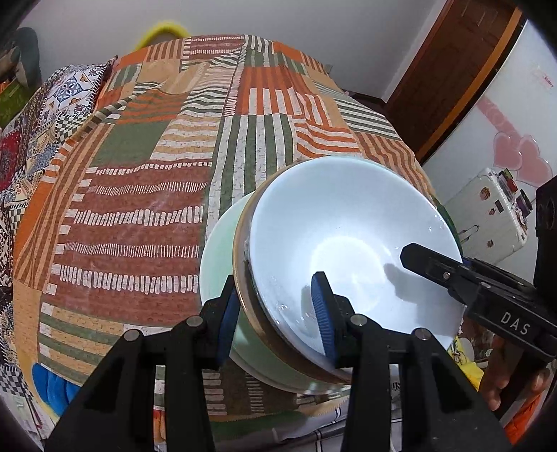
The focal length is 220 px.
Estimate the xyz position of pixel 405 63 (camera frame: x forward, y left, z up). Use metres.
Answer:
(1.459, -1.270, 1.611)

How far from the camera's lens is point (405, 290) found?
143mm

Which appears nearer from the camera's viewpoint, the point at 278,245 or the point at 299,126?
the point at 278,245

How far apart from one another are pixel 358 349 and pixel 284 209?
0.088 metres

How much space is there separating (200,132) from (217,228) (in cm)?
17.6

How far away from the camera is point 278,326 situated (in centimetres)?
8.3

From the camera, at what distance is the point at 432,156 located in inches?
44.20

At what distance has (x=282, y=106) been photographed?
32.4 cm

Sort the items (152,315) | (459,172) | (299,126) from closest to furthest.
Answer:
(152,315) < (299,126) < (459,172)

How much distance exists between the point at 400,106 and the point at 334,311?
2.389 metres

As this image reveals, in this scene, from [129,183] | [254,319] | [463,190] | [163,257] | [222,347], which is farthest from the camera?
[463,190]

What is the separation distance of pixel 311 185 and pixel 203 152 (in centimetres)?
17.4

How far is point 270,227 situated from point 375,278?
3.73 inches

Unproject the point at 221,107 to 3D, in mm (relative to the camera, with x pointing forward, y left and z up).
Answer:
(314, 94, 195)

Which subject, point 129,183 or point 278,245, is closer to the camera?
point 278,245

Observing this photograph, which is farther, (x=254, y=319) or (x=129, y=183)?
(x=129, y=183)

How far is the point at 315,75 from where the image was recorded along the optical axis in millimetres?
540

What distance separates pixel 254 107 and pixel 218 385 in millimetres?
364

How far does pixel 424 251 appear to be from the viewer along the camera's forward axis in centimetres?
12.2

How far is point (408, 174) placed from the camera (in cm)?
31.0

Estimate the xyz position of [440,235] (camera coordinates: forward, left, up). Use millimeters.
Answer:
(135, -125, -7)

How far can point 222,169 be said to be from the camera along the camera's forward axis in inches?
9.28

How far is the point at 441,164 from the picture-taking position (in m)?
1.075
